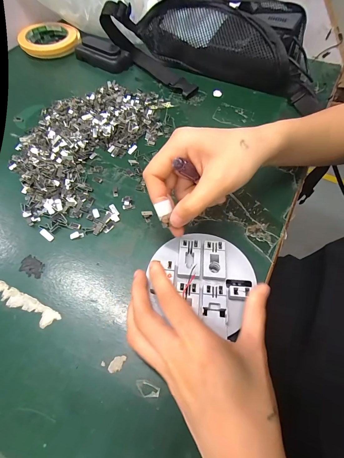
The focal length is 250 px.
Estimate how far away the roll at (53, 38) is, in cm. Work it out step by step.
Edge pixels: (18, 44), (80, 37)
Physical size ≈ 12.0 cm
Size in pixels = √((80 - 18)² + (44 - 37)²) = 62 px
Depth = focal length · physical size / size in pixels = 250 · 12.0 / 62 = 48.4 cm
